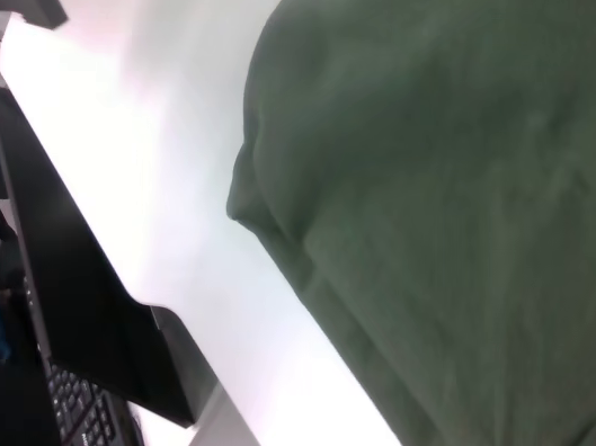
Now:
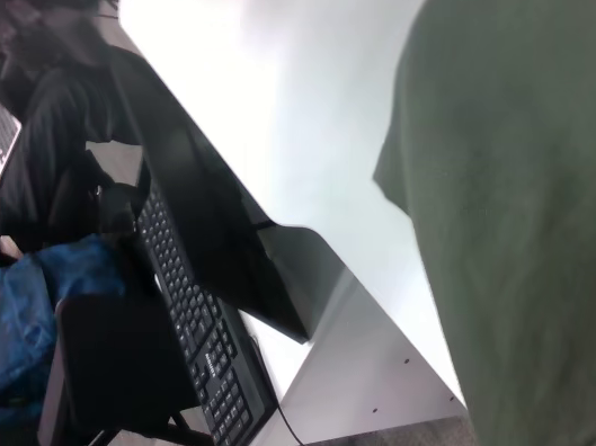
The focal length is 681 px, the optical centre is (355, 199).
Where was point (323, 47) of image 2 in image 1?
[198, 105]
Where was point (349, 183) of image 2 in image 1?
[214, 258]
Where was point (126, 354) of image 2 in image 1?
[1, 428]
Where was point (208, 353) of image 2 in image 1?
[85, 433]
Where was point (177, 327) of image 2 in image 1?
[55, 401]
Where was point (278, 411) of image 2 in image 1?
out of view
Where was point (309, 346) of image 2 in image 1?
[193, 430]
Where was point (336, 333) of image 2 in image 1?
[225, 416]
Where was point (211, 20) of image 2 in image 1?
[89, 69]
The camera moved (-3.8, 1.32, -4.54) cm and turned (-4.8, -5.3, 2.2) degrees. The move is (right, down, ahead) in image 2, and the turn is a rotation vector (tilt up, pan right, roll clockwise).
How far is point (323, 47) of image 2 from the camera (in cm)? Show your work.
Match in image 1: (198, 105)
Lens distortion: small
With the camera's turn undone = (198, 105) rotated by (4.8, 5.3, -2.2) degrees = (257, 53)
Parallax in x = 257 - 323 = -66 px
Pixels from centre = 257 - 355 = -98 px
Depth = (focal length · move right - pixels from centre · move ahead) / parallax = (681 · (-3.8) - (-98) · (-4.54)) / (-66) = (-2587.8 - 444.92) / (-66) = -3032.72 / (-66) = 46.0 cm
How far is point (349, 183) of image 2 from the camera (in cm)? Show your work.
Match in image 1: (214, 258)
Lens distortion: small
With the camera's turn undone = (214, 258) rotated by (4.8, 5.3, -2.2) degrees = (280, 204)
Parallax in x = 280 - 349 = -69 px
Pixels from centre = 280 - 355 = -75 px
Depth = (focal length · move right - pixels from centre · move ahead) / parallax = (681 · (-3.8) - (-75) · (-4.54)) / (-69) = (-2587.8 - 340.5) / (-69) = -2928.3 / (-69) = 42.4 cm
